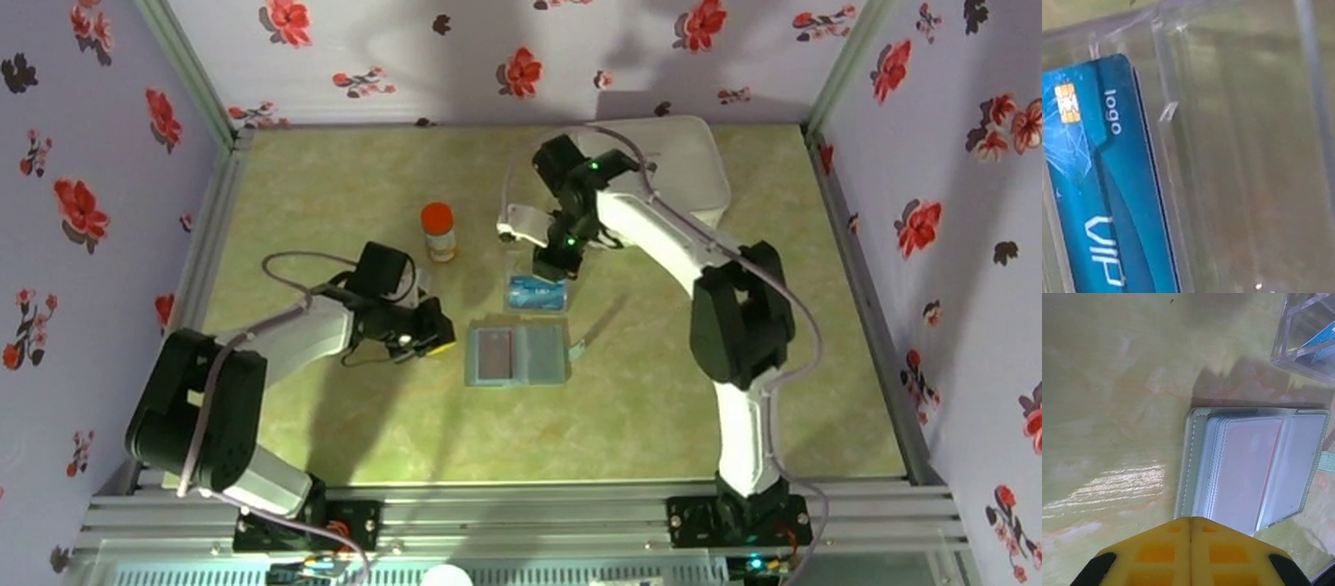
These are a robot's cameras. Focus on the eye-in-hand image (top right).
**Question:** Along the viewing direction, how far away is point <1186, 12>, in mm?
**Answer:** 187 millimetres

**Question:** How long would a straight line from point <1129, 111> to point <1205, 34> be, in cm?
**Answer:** 5.8 centimetres

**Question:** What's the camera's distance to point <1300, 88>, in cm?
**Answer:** 19.6 centimetres

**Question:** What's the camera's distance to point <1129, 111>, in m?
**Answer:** 0.142 metres

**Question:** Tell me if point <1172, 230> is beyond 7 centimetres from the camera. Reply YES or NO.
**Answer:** YES

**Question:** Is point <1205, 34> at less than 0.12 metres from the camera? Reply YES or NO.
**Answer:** NO

